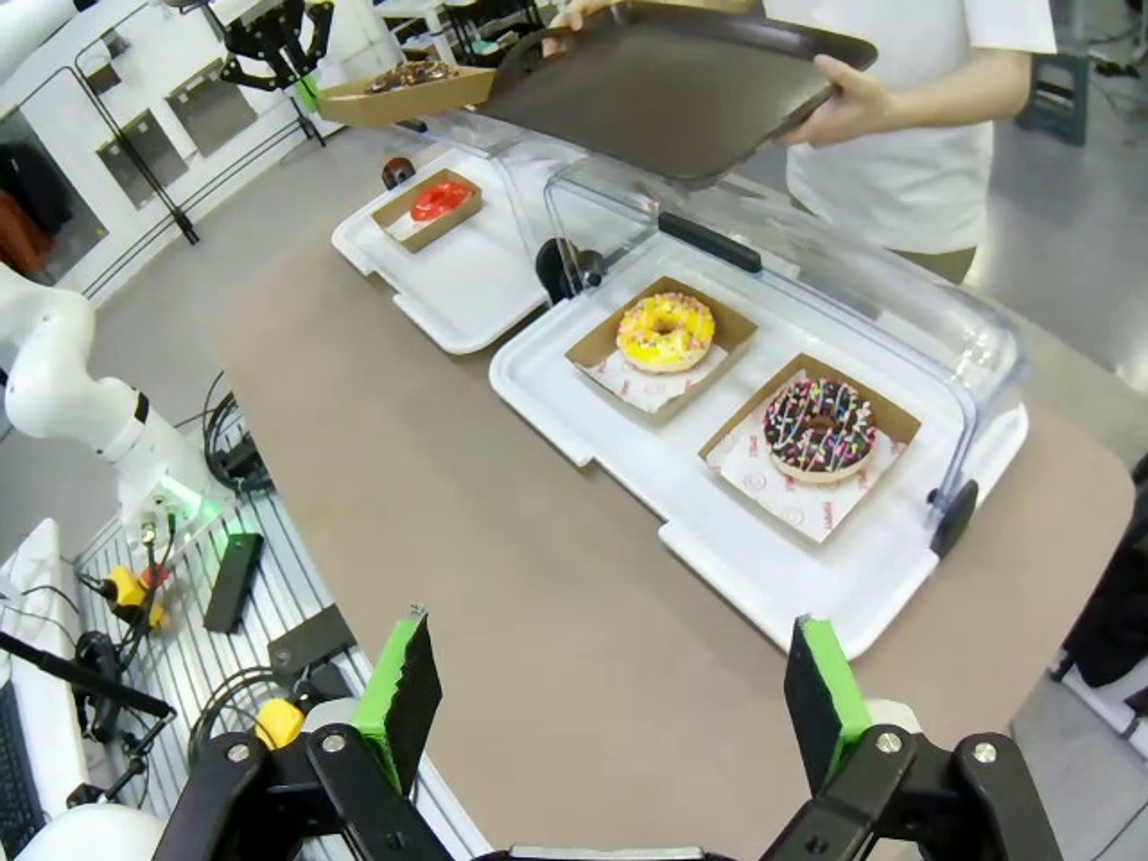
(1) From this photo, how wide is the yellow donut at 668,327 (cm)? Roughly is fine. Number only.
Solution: 9
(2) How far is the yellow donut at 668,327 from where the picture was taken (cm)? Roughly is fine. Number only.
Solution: 62
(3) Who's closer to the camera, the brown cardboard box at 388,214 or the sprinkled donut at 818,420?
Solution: sprinkled donut
